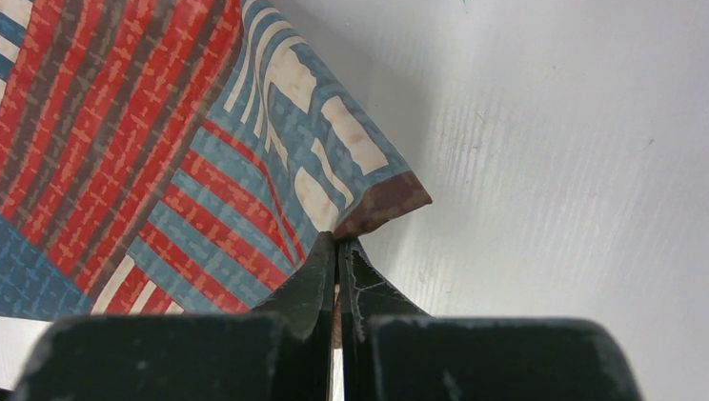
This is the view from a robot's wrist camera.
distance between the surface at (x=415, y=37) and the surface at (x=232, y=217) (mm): 125
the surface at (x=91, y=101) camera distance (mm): 210
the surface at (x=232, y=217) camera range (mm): 212
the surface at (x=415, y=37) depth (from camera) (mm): 185
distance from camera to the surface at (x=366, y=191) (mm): 130
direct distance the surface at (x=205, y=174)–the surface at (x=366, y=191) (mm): 114
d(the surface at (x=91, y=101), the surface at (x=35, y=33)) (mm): 43
